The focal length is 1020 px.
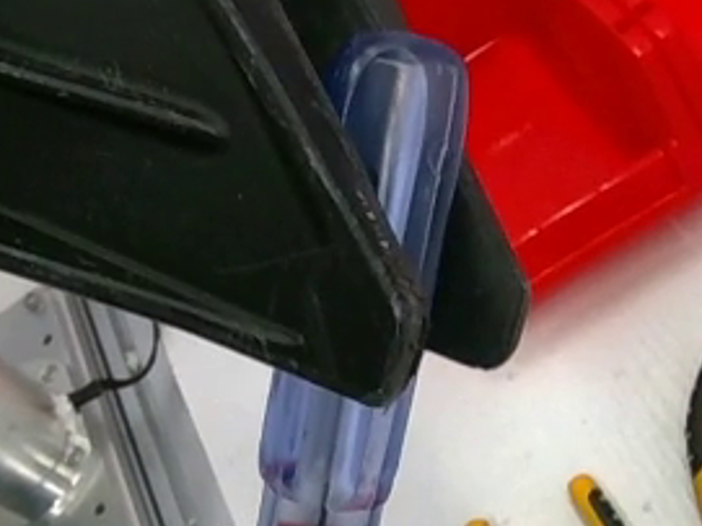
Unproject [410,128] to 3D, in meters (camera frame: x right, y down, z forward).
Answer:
(0.007, -0.015, 0.122)

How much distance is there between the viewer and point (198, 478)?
0.488m

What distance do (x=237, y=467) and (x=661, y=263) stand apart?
0.707ft

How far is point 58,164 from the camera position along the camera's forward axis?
13.1 cm

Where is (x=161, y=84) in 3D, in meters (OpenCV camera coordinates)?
(-0.022, -0.021, 0.123)

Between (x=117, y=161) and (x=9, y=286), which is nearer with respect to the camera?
(x=117, y=161)

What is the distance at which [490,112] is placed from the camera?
0.531 metres

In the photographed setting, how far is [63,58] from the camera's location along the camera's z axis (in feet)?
0.423

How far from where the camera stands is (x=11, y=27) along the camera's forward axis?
13.2 centimetres

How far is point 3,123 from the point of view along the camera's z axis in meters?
0.134

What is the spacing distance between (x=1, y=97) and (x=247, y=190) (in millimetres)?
38

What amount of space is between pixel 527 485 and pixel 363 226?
32.8cm

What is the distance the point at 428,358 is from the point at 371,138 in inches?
14.00

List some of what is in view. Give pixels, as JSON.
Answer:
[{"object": "clear blue handle", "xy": [335, 444]}]

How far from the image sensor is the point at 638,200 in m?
0.430

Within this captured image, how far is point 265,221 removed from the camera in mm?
119

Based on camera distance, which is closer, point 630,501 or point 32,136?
point 32,136

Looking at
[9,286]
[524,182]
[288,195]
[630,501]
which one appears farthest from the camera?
[9,286]
